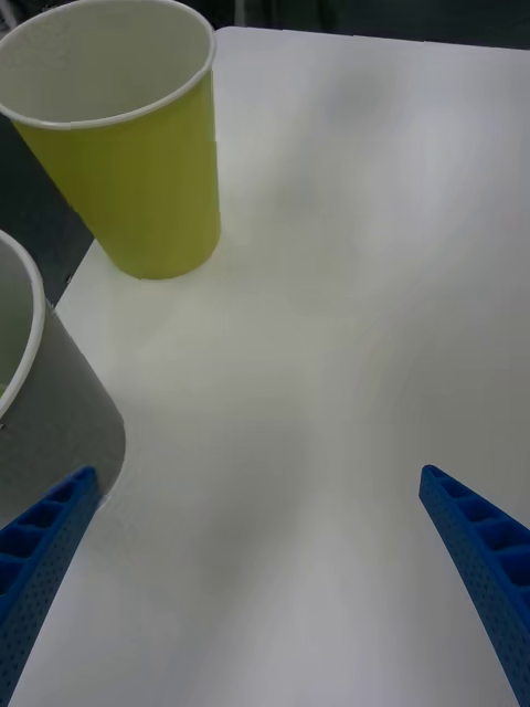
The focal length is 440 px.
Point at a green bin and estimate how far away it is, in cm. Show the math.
Location: (155, 176)
Endpoints: (24, 142), (214, 136)
Span in pixels = √((214 − 24)² + (142 − 136)²) = 190 px
Physical span ≈ 17.5 cm
Depth = focal length × physical span ÷ span in pixels = 440 × 17.5 ÷ 190 = 40.5 cm
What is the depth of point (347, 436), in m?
0.442
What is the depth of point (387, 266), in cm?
54.0
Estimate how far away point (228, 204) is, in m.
0.606
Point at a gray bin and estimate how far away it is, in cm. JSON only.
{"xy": [55, 431], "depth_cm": 29.2}
